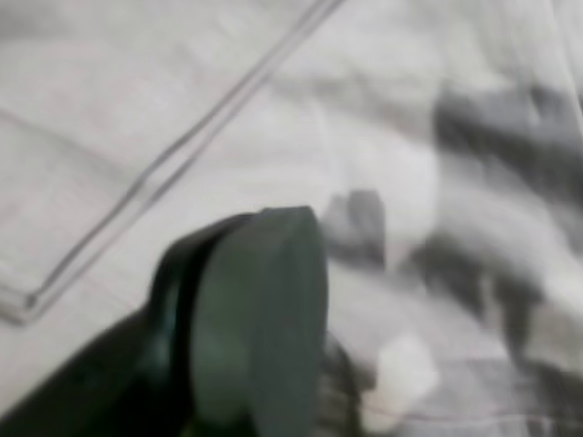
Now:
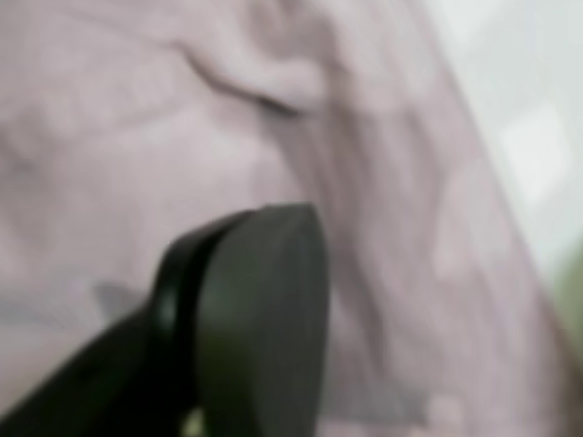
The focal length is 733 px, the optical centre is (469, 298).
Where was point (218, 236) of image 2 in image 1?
on the gripper
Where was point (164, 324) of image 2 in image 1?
on the gripper
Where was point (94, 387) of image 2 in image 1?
on the gripper
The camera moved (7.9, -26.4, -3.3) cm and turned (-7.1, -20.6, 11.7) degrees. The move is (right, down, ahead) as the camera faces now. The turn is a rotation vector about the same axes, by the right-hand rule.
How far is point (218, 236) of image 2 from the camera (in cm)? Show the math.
Same point in image 1: it moves with the camera, so can't triangulate
Depth by eye: about 9.0 cm
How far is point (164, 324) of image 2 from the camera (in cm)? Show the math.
Same point in image 1: it moves with the camera, so can't triangulate
Depth by eye: about 8.1 cm
